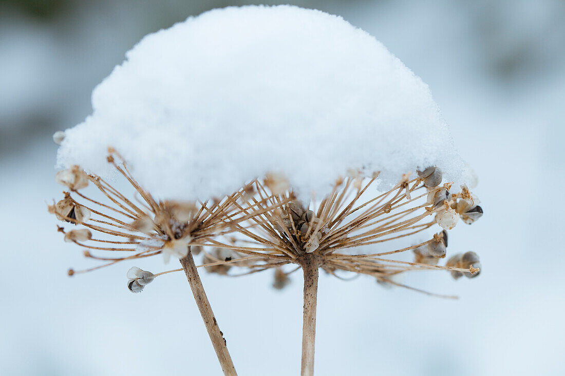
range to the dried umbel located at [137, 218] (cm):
13.3
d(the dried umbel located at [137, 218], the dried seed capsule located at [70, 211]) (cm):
1.2
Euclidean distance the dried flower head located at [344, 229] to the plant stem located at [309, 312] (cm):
1.6
